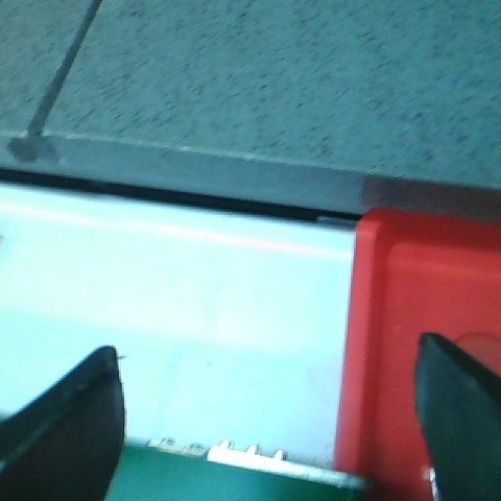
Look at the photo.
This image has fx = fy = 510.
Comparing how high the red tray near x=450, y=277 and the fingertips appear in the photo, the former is higher.
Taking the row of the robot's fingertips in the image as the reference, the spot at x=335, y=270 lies above it.
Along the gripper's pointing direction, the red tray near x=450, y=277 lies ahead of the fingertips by 22 centimetres.
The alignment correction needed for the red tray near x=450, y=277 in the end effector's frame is 12 centimetres right and 8 centimetres down.
